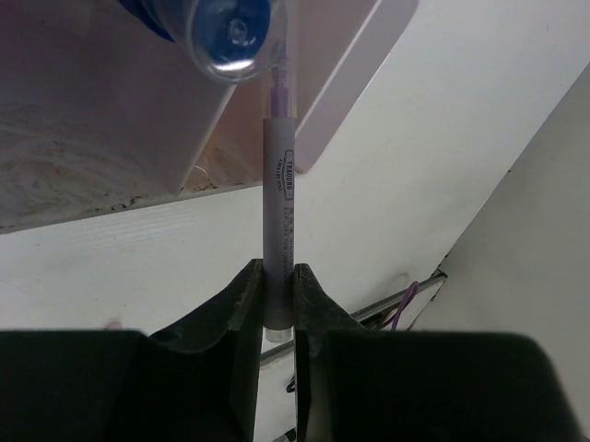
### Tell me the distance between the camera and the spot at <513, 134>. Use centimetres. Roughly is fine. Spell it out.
Fifty centimetres

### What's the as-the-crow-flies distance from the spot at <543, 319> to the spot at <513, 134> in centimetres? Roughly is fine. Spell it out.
Forty-one centimetres

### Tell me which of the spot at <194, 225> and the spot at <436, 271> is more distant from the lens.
The spot at <436, 271>

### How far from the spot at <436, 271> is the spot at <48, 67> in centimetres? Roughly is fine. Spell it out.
Eighty-five centimetres

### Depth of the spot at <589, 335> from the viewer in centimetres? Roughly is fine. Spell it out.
Sixty-four centimetres

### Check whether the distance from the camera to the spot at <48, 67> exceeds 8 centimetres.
Yes

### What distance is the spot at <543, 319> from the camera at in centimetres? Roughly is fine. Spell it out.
Sixty-nine centimetres

